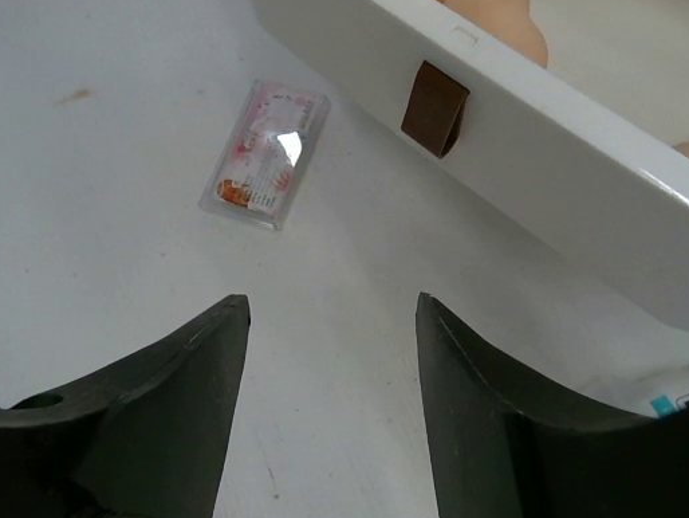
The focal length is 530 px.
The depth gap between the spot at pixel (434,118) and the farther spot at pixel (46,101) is 25.0 centimeters.
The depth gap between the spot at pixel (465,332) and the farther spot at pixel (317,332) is 24.7 centimeters.
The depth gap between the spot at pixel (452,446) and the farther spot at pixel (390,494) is 22.9 centimeters.
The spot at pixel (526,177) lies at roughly 19.2 centimeters from the camera.
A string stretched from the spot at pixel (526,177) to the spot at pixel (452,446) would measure 12.5 centimeters.
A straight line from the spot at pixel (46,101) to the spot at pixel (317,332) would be 30.7 centimeters long.
